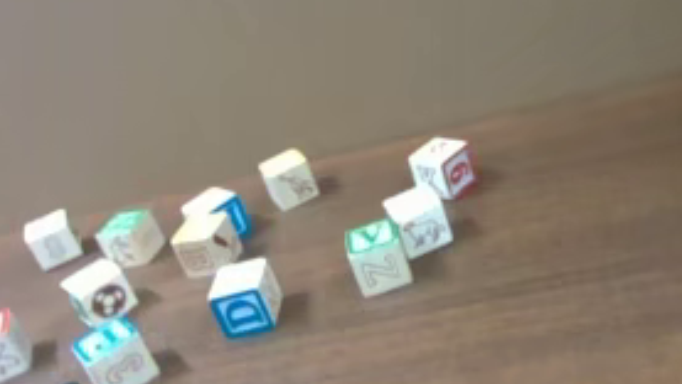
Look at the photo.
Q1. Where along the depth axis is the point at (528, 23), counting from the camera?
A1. 23 in

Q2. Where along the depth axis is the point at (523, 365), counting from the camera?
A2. 15 in

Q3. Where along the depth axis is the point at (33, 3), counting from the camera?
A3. 25 in

